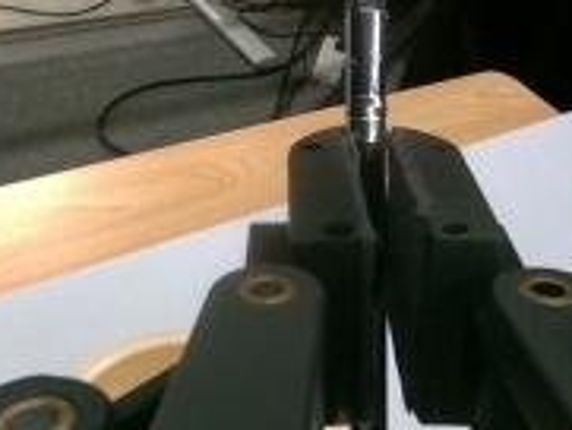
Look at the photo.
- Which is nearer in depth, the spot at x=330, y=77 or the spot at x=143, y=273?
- the spot at x=143, y=273
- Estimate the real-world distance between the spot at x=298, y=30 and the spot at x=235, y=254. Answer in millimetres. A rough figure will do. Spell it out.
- one thousand six hundred twenty-one millimetres
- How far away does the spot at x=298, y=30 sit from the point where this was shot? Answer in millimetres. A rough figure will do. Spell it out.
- one thousand nine hundred thirty-three millimetres
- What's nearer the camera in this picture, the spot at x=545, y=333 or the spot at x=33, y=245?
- the spot at x=545, y=333
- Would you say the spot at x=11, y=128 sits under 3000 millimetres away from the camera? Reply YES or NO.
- YES
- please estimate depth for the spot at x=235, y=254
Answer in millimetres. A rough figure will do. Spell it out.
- four hundred three millimetres
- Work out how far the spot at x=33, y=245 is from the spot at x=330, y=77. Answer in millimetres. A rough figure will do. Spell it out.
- one thousand four hundred thirty-one millimetres
